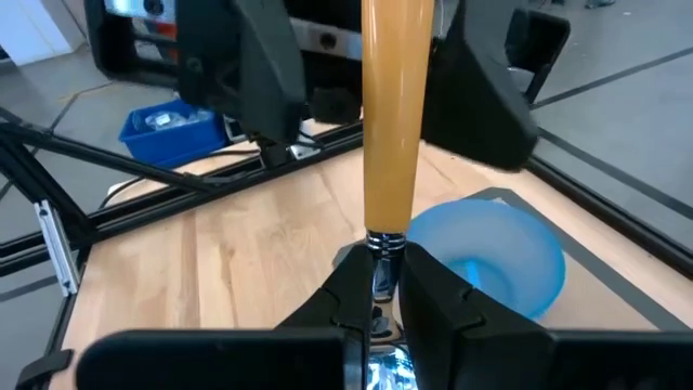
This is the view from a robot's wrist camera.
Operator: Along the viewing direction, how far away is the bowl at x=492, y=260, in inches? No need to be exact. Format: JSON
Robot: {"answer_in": 17}
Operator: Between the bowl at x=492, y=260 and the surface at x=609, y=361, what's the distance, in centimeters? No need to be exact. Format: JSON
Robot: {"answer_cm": 44}
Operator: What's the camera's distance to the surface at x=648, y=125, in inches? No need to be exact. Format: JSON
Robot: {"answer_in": 77}
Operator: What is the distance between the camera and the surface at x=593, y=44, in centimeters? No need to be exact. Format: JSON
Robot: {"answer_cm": 293}
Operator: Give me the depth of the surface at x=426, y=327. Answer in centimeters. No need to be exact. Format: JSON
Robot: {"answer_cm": 7}
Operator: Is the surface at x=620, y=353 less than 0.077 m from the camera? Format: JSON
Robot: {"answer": true}
